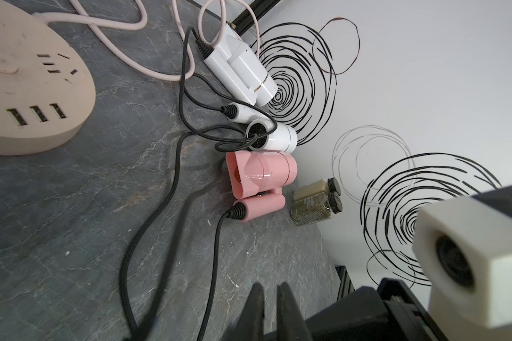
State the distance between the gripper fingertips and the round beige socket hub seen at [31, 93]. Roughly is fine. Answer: 21 centimetres
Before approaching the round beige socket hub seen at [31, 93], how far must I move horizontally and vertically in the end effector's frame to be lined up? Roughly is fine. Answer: Left: 18 centimetres, up: 6 centimetres
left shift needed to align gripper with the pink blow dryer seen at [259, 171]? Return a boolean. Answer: True
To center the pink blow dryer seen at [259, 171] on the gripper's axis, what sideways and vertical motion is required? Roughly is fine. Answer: Left: 2 centimetres, down: 7 centimetres
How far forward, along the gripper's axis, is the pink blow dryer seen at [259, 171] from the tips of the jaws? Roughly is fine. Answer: 24 centimetres
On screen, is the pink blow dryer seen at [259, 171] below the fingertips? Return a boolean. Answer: False
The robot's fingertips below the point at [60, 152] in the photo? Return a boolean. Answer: True
